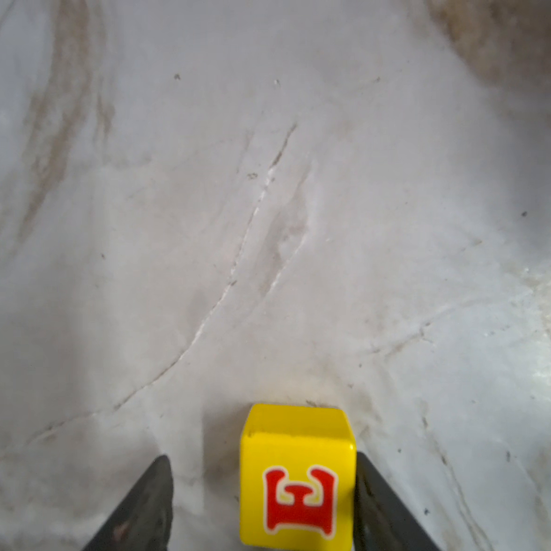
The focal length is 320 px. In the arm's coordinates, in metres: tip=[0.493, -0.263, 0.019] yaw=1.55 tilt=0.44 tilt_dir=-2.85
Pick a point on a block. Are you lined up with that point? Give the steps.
Block: pixel (297, 443)
Going straight down, the gripper lands at: (262, 470)
Offset right in the picture ≈ 0.011 m
Offset up in the picture ≈ 0.017 m
Picture right, in the arm's axes = (cos(yaw), sin(yaw)) = (cos(1.55), sin(1.55)) = (0.021, 1.000)
Picture up, in the arm's axes = (-sin(yaw), cos(yaw)) = (-1.000, 0.021)
Move = offset right × picture right + offset up × picture up = 0.011 × (0.021, 1.000) + 0.017 × (-1.000, 0.021) = (-0.017, 0.011) m
Target = tip + move = (0.493, -0.263) + (-0.017, 0.011) = (0.476, -0.252) m
Length of the move = √((-0.017)² + 0.011²) = 0.02025 m
Lined up (within 0.02 m)? 0.02025 ≥ 0.02, so no
